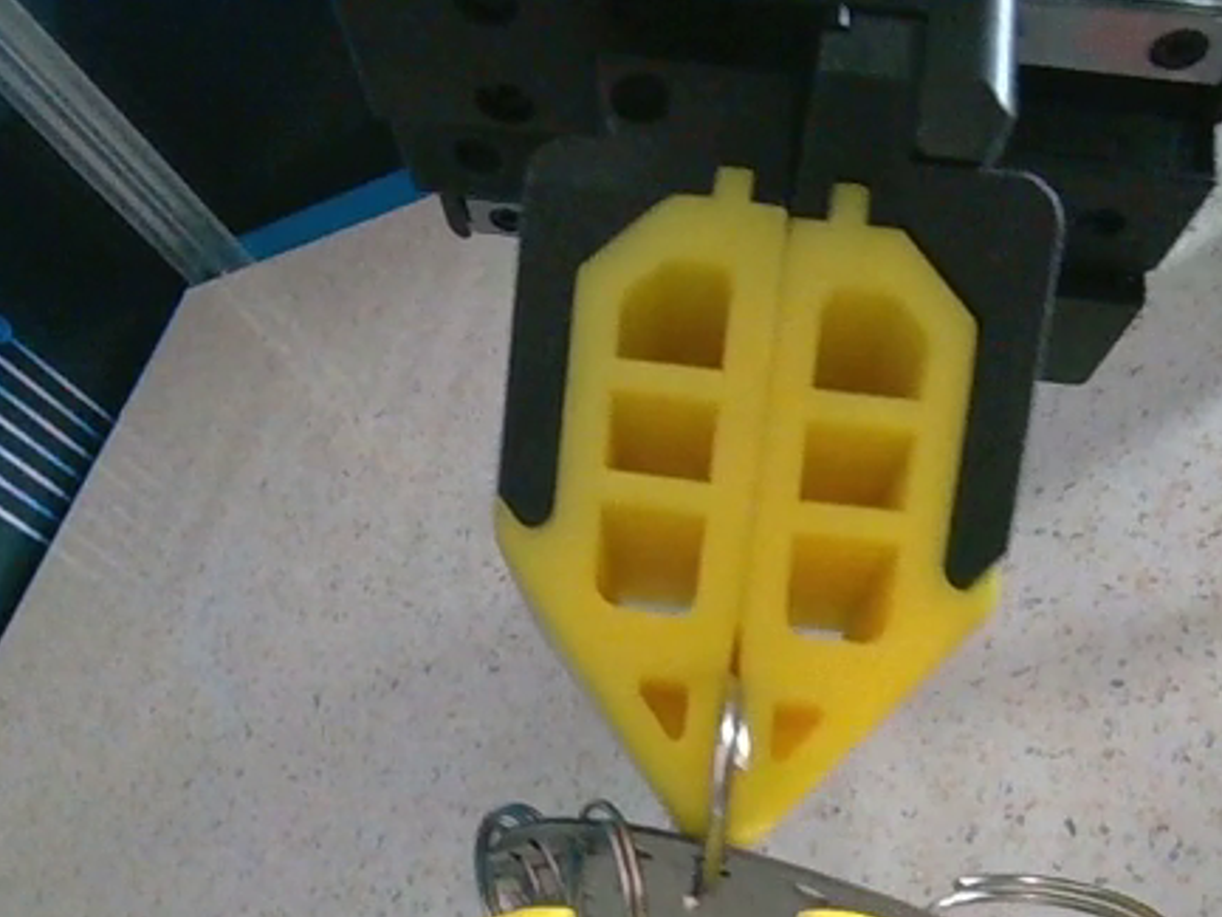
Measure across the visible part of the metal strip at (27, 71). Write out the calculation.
Actual size: about 5.1 cm
Endpoints: (2, 97), (54, 45)
Size in the image = sqrt((54 - 2)^2 + (97 - 45)^2) = 74 px
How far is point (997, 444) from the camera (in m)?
0.10
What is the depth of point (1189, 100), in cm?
12.8
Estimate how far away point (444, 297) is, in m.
0.66
